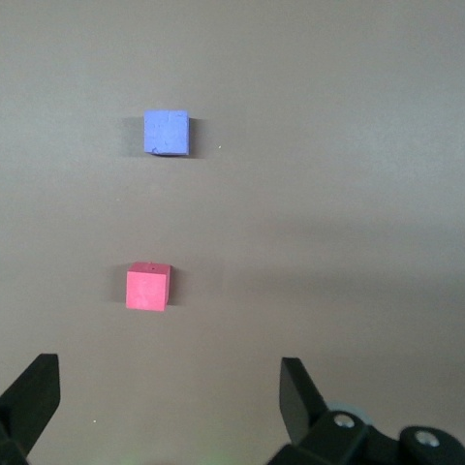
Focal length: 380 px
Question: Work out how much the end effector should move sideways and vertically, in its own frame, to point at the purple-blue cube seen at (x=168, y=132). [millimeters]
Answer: Left 27 millimeters / up 178 millimeters.

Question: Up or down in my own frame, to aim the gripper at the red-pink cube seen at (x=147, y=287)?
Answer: Down.

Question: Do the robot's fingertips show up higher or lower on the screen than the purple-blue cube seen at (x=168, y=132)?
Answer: Lower.

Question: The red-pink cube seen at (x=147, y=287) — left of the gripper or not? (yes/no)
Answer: Yes.

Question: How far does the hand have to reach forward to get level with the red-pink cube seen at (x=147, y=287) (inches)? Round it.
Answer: About 16 inches.

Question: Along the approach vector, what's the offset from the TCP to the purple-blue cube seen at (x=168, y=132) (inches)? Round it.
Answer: About 15 inches.

